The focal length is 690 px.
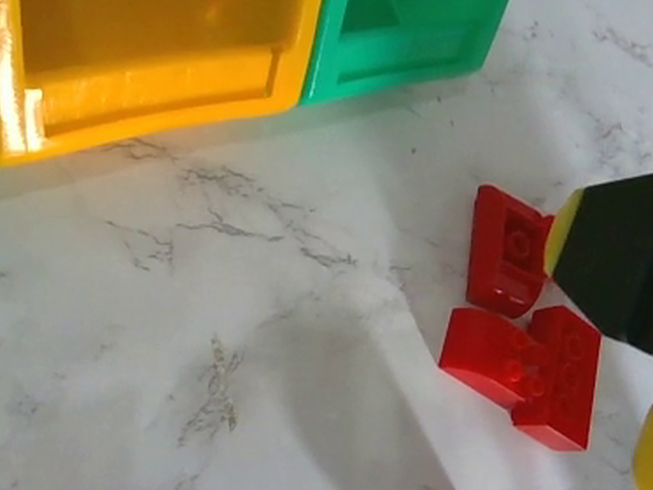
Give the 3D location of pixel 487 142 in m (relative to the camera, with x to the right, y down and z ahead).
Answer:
(0.089, -0.057, 0.384)

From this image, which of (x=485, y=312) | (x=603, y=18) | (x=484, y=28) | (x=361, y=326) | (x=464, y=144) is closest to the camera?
(x=361, y=326)

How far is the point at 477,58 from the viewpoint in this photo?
33.8 cm

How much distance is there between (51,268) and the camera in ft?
0.76

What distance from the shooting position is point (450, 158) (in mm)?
363

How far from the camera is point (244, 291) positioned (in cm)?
27.4

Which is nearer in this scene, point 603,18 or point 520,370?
point 520,370

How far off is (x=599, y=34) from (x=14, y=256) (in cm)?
42.2

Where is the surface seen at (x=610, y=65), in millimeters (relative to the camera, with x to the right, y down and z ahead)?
(197, -125, 482)

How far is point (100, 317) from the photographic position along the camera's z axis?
238 mm

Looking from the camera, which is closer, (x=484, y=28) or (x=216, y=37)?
(x=216, y=37)

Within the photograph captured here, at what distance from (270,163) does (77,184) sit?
0.09 m

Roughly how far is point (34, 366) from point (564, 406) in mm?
240

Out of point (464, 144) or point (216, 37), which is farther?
point (464, 144)

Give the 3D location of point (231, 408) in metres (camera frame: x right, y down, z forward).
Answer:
(-0.036, 0.062, 0.260)

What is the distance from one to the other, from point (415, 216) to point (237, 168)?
99mm

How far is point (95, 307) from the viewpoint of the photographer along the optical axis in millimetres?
238

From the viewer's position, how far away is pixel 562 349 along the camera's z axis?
0.35 metres

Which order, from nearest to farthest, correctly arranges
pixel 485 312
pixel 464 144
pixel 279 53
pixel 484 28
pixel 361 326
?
1. pixel 279 53
2. pixel 361 326
3. pixel 484 28
4. pixel 485 312
5. pixel 464 144

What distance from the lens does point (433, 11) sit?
347mm

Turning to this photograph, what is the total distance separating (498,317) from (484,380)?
31mm

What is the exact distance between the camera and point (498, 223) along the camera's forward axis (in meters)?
0.34

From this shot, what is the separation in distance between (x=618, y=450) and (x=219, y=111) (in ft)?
0.95
